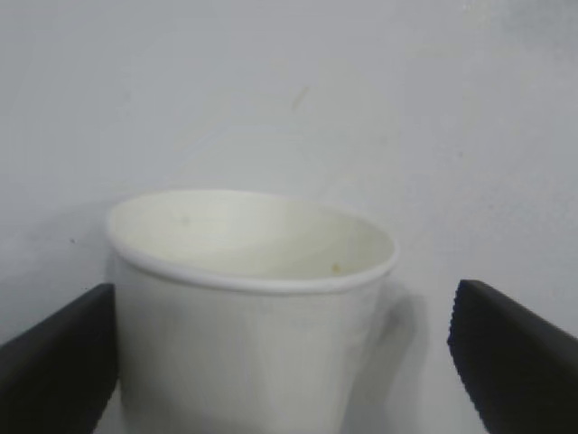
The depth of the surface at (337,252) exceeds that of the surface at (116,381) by 0.8 inches.
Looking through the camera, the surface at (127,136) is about 5.5 inches away.
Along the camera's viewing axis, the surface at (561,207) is 5.1 inches out.
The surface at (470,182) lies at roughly 5.2 inches from the camera.
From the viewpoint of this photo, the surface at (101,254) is 5.6 inches away.
